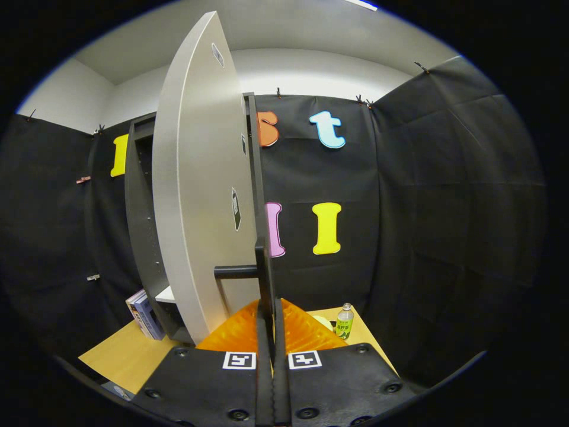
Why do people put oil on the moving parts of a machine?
Oil reduces friction, so the parts move smoothly and wear out more slowly.
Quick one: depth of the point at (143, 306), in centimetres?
Approximately 51.1 centimetres.
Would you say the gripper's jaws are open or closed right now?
Closed, or nearly so
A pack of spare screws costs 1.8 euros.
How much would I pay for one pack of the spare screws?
One pack of spare screws costs 1.8 euros.
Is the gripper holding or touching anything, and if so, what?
It appears to be at the dark bar-shaped handle of the open cabinet door.
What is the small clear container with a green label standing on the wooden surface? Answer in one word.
Bottle
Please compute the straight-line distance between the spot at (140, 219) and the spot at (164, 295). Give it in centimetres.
Approximately 27.5 centimetres.
